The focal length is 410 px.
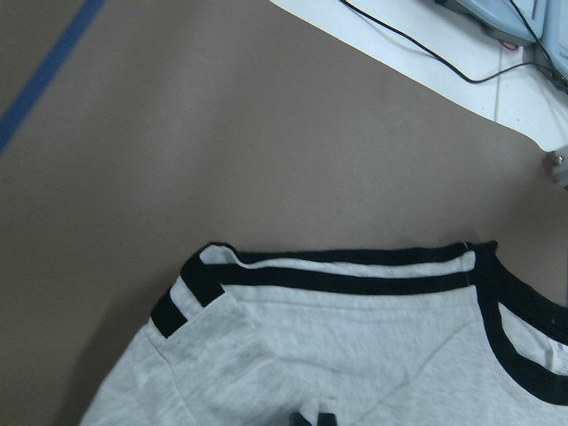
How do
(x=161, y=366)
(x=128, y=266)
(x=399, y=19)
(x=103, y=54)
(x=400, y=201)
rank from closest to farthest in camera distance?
(x=161, y=366), (x=128, y=266), (x=103, y=54), (x=400, y=201), (x=399, y=19)

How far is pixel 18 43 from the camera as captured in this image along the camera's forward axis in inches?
8.84

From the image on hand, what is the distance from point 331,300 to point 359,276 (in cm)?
2.6

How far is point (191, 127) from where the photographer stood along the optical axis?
247 mm

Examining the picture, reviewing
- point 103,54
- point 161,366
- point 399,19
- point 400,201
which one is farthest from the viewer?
point 399,19

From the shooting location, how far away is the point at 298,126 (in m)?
0.28

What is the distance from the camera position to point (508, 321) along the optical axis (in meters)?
0.29

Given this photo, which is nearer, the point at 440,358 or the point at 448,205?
the point at 440,358

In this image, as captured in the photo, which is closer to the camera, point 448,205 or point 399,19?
point 448,205

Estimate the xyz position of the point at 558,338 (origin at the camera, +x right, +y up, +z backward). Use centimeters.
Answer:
(20.2, -9.1, -30.2)

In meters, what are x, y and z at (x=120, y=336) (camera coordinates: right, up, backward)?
(-0.080, -0.059, -0.201)

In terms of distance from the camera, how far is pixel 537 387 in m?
0.28

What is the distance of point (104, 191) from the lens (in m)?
0.22

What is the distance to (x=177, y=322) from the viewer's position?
7.81 inches

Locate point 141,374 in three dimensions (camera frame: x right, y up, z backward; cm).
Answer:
(-6.5, -7.2, -18.7)

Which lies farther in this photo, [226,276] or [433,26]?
[433,26]

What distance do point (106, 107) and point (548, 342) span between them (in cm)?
33.5

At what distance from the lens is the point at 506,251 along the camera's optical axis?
12.28 inches

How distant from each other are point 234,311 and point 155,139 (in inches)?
4.28

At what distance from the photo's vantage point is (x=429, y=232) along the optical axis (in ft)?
0.95

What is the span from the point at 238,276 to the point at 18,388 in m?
0.11

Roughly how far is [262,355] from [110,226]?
10.2 centimetres

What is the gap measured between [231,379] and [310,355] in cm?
5.0
